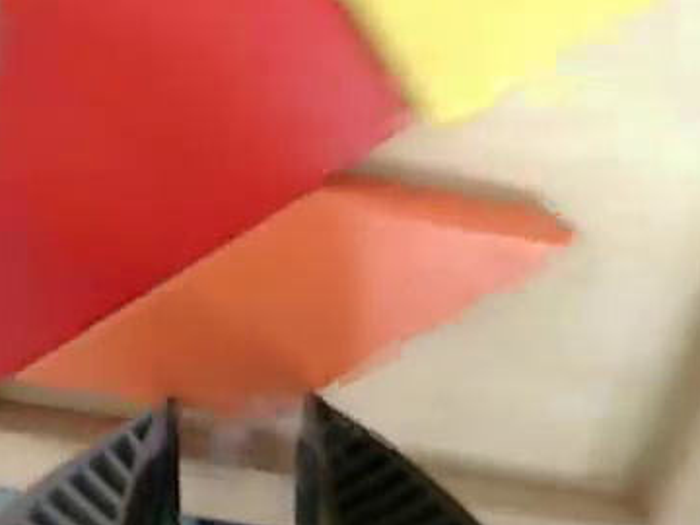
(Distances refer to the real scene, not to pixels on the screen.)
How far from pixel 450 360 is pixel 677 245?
3.3 centimetres

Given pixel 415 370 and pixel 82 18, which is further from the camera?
pixel 415 370

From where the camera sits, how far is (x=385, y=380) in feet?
0.393

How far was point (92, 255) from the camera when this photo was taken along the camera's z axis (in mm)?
102

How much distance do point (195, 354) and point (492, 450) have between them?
0.046m

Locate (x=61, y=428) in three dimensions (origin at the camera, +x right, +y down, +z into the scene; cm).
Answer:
(-3.8, 2.2, 11.3)

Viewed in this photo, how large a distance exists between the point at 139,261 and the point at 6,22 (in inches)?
1.18

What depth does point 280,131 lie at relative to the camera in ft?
0.325

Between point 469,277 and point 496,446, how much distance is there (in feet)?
0.099

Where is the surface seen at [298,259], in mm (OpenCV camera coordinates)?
(-6, 0, 107)

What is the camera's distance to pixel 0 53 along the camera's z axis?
9.1 centimetres

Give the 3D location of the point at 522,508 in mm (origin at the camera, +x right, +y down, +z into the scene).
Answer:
(24, 35, 126)

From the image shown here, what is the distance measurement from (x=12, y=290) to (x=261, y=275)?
3.0 cm

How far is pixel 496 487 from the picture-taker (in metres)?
0.128

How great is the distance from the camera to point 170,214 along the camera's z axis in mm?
101

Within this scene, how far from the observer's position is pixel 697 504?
0.426 feet

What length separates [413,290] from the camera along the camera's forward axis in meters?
0.111

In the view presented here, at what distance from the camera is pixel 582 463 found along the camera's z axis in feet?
0.432

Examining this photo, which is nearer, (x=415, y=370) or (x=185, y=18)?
(x=185, y=18)

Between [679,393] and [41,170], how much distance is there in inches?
3.60
